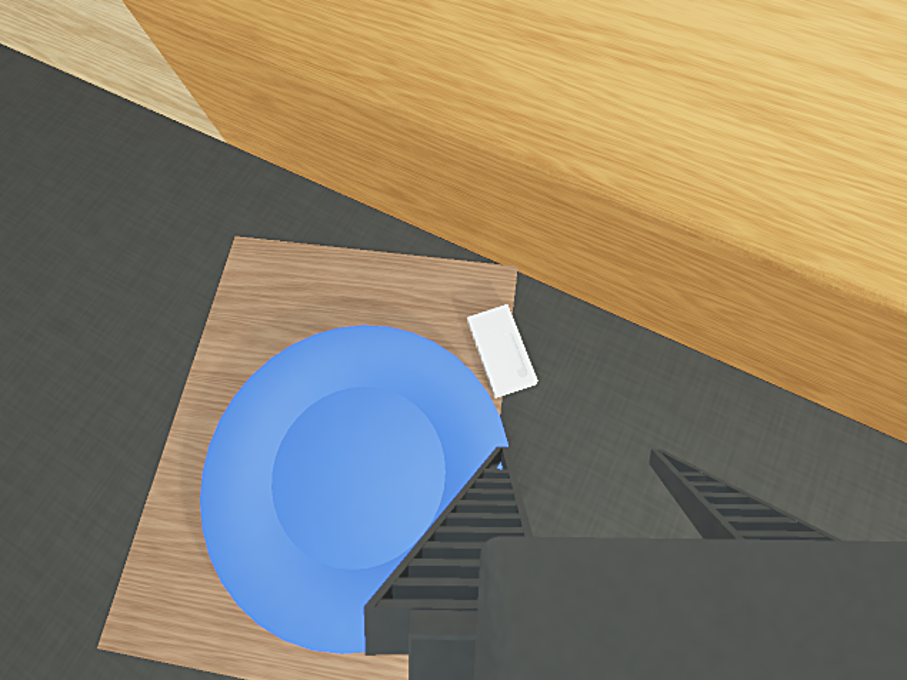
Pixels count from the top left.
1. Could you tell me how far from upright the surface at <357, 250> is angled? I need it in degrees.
85
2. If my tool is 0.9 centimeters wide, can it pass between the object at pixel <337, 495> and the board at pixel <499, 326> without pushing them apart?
no
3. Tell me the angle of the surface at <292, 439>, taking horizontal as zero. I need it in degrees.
1
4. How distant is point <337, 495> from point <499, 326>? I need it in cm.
20.9
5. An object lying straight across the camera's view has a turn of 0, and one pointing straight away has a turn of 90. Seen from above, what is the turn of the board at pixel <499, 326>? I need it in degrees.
72
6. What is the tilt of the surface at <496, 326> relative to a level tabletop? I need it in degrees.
0
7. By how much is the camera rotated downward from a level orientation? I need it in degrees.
71
